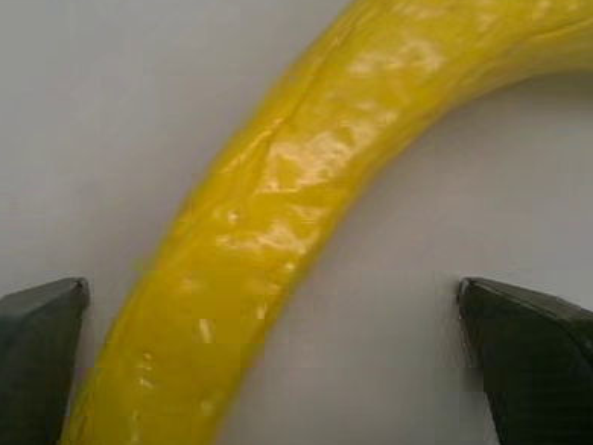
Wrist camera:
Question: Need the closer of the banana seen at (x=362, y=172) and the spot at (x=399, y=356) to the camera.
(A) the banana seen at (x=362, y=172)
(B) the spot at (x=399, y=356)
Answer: A

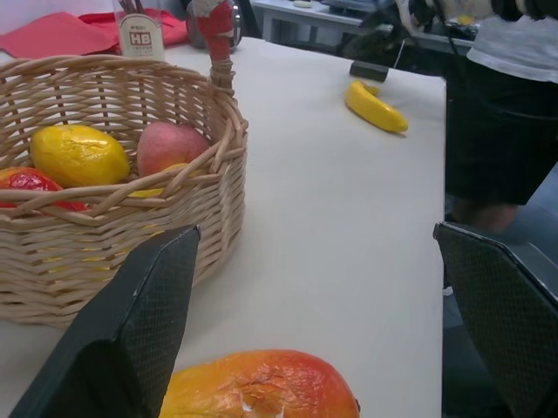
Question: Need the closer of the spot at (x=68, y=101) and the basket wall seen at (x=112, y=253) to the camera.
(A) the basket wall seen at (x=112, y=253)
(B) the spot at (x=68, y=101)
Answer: A

